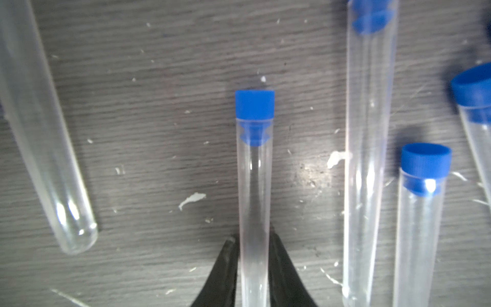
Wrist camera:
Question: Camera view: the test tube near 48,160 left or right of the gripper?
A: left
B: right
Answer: A

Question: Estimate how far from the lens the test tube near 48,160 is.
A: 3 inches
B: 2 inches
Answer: A

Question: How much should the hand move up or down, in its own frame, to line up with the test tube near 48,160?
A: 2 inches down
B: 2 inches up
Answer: B

